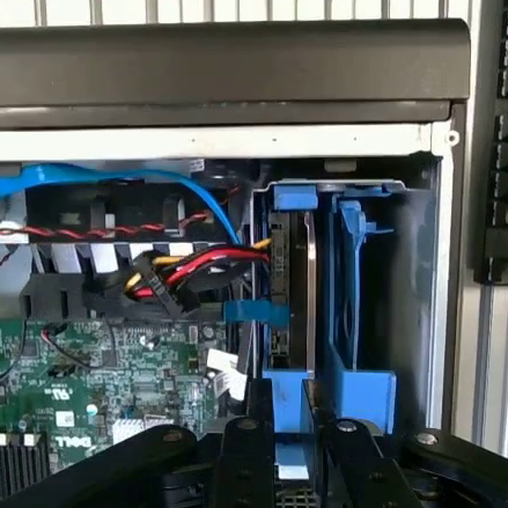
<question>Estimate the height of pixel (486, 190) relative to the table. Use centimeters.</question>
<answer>1.8 centimeters.</answer>
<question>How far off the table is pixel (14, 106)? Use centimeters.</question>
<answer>17.3 centimeters.</answer>
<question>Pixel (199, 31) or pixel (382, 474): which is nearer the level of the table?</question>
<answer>Pixel (199, 31).</answer>
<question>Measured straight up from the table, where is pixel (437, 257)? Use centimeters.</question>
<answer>16.8 centimeters.</answer>
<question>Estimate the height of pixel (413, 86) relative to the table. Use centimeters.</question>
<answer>17.7 centimeters.</answer>
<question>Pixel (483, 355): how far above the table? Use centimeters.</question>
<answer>0.0 centimeters.</answer>
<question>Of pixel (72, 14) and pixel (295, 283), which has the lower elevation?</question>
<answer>Pixel (72, 14).</answer>
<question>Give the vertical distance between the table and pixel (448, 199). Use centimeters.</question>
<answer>17.2 centimeters.</answer>
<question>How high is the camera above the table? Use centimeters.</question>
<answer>33.7 centimeters.</answer>
